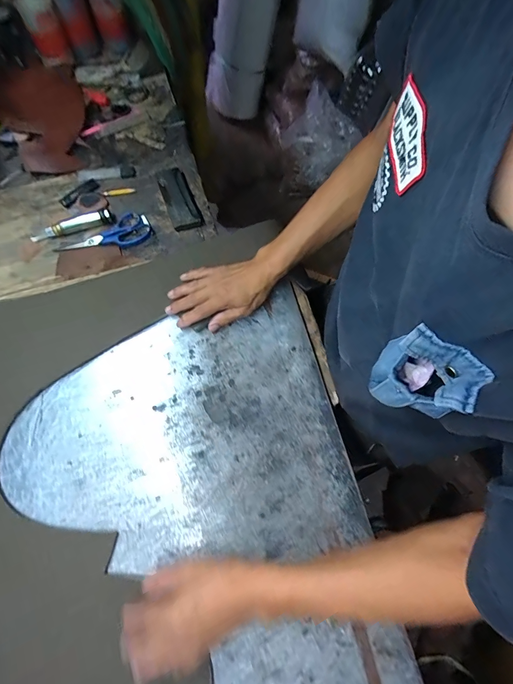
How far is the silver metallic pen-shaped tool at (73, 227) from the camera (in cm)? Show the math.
Edges: (30, 238), (115, 215)
True span across the view ≈ 16.3 cm
Span in the image = √((115 - 30)² + (238 - 215)²) = 88 px
Focal length ≈ 340 px
Distance = focal length · true span / span in the image = 340 · 16.3 / 88 = 63.0 cm
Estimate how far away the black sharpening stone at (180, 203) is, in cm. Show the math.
Edges: (169, 169), (191, 229)
True span across the view ≈ 12.5 cm
Span in the image = √((191 - 169)² + (229 - 169)²) = 64 px
Distance = focal length · true span / span in the image = 340 · 12.5 / 64 = 66.4 cm
